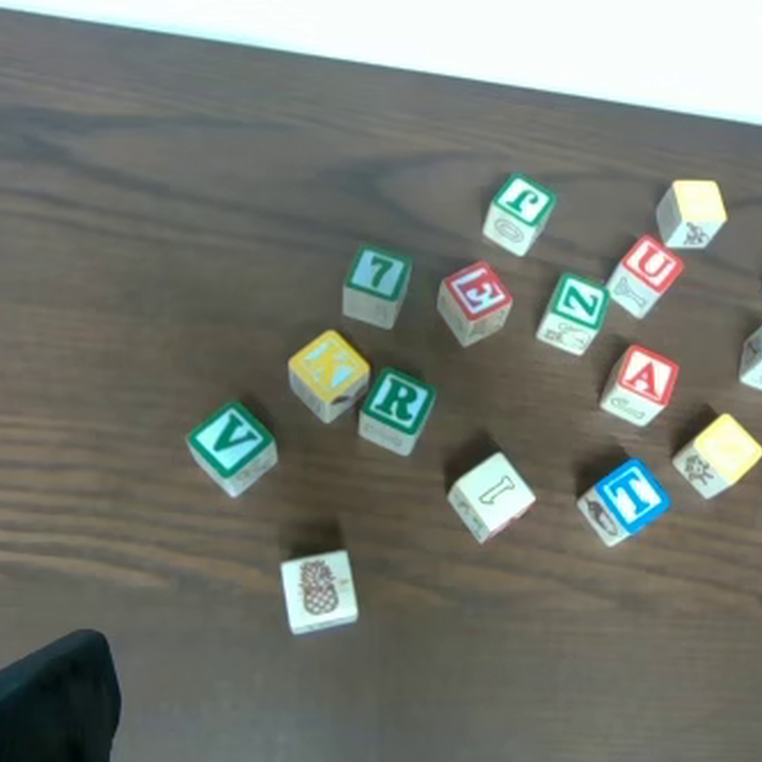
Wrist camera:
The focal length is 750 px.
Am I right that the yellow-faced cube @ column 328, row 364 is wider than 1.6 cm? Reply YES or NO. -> YES
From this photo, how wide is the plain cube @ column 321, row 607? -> 3.0 cm
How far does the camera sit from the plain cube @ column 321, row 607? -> 33.0 cm
